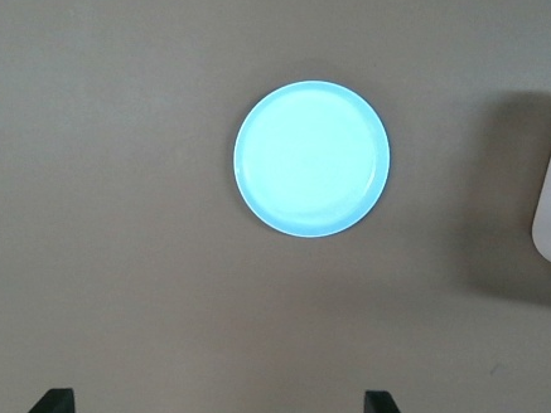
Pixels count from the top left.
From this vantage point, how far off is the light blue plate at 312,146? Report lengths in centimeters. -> 59.4 cm
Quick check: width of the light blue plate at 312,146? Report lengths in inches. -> 7.3 in
